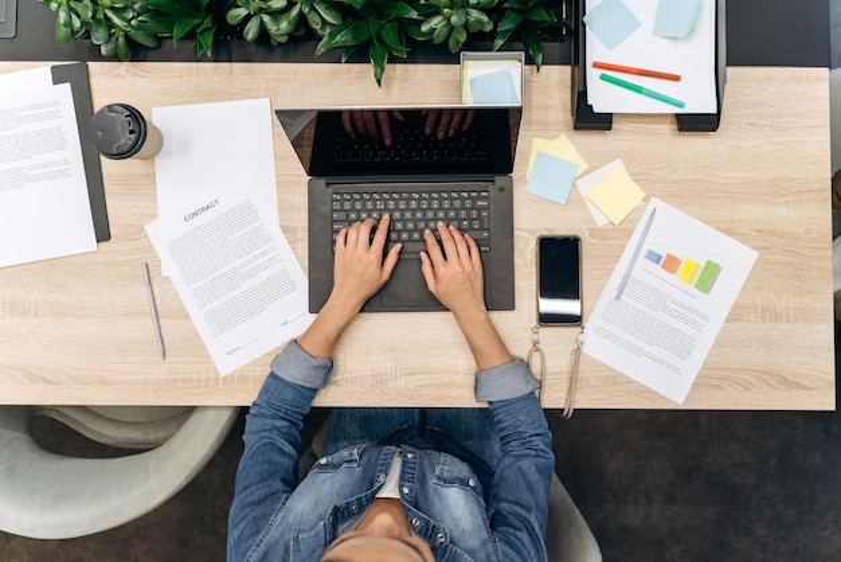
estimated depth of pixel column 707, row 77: 1.41 m
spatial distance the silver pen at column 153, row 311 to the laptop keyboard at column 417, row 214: 0.49 m
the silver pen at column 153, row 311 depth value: 1.42 m
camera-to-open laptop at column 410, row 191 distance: 1.40 m
